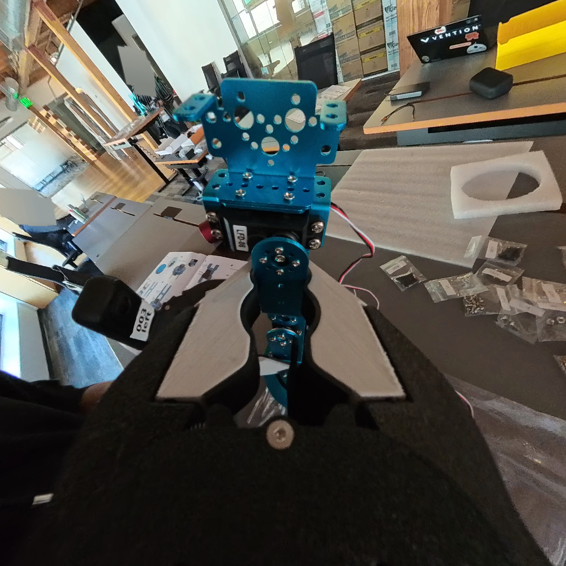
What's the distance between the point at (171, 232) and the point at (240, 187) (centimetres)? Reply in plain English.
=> Between the point at (171, 232) and the point at (240, 187), the distance is 170.2 cm.
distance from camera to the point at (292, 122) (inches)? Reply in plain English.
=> The range from the camera to the point at (292, 122) is 3.7 in.
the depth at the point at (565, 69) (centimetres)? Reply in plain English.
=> From where the picture was taken, the point at (565, 69) is about 83.3 cm away.
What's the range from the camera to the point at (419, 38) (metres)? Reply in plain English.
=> The camera is separated from the point at (419, 38) by 1.152 m.
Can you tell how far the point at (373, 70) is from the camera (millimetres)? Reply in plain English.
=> The point at (373, 70) appears at a camera distance of 3449 mm.
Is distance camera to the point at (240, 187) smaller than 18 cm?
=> Yes
